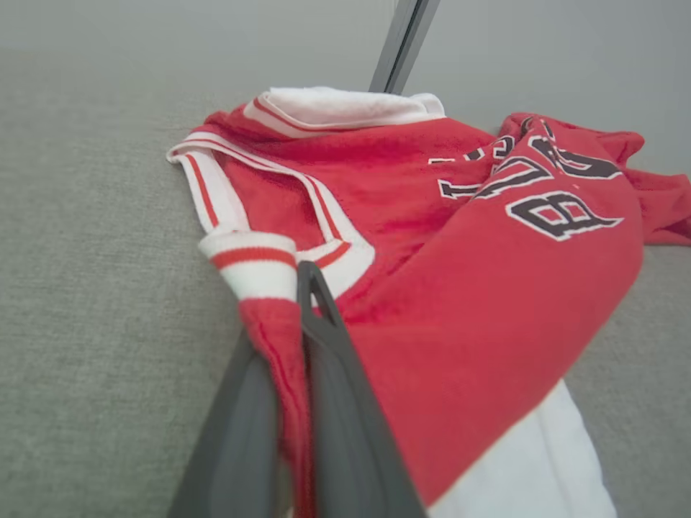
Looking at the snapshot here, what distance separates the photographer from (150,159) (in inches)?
7.47

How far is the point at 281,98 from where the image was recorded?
0.180 meters

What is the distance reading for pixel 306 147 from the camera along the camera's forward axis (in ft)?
0.656

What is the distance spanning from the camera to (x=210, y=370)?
0.399 feet

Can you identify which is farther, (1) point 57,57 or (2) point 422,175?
(1) point 57,57

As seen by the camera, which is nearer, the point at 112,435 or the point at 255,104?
the point at 112,435

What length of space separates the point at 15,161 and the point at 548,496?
0.915 feet

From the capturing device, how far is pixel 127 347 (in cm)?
11.8

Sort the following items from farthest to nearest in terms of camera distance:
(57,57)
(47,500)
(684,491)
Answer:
(57,57) > (684,491) > (47,500)

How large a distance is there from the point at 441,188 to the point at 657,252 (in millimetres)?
170

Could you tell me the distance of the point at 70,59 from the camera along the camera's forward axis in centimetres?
25.7

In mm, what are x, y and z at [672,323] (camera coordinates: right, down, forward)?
(183, 36, 213)

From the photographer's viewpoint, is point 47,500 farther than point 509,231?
No

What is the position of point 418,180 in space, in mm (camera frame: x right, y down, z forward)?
(42, -45, 208)

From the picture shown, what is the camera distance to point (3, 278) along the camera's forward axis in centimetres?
12.0

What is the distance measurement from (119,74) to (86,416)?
0.272m

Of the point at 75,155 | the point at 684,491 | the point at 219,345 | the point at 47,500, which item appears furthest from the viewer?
the point at 75,155

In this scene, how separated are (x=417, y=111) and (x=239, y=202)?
13.0cm

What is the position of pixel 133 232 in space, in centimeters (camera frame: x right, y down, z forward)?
(-9.6, -1.2, 15.1)

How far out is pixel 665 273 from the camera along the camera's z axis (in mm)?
244

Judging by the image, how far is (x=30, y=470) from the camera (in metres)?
0.089

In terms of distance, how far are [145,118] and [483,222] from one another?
0.219 metres

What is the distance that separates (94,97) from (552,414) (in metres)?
0.323
